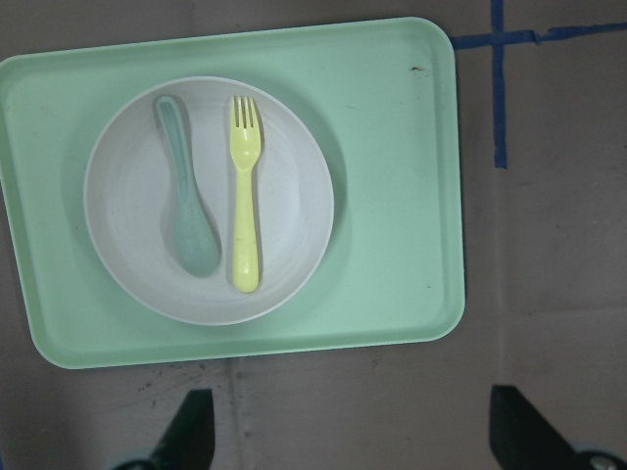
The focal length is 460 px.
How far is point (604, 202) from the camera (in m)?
0.385
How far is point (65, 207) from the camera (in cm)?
38.4
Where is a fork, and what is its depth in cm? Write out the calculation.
Position in the image: (245, 115)
Opposite edges: (245, 97), (245, 292)
Apparent span = 292 - 97 = 195 px
Real span ≈ 15.9 cm
Depth = focal length · real span / apparent span = 460 · 15.9 / 195 = 37.5 cm
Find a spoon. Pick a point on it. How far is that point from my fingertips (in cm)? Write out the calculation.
Where the fingertips would meet: at (349, 400), depth ≈ 16.0 cm
Spoon: at (197, 245), depth ≈ 38.4 cm
Forward = object depth - fingertip depth = 38.4 - 16.0 = 22.4 cm
Right of the fingertips ≈ -11.1 cm
Down from the fingertips ≈ -5.0 cm
Total distance = √(forward² + right² + down²) = √(22.4² + (-11.1)² + (-5.0)²) = 25.5 cm
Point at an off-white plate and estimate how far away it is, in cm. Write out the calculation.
Position in the image: (129, 190)
Opposite edges: (84, 201), (332, 201)
Apparent span = 332 - 84 = 248 px
Real span ≈ 19.7 cm
Depth = focal length · real span / apparent span = 460 · 19.7 / 248 = 36.5 cm
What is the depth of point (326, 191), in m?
0.373
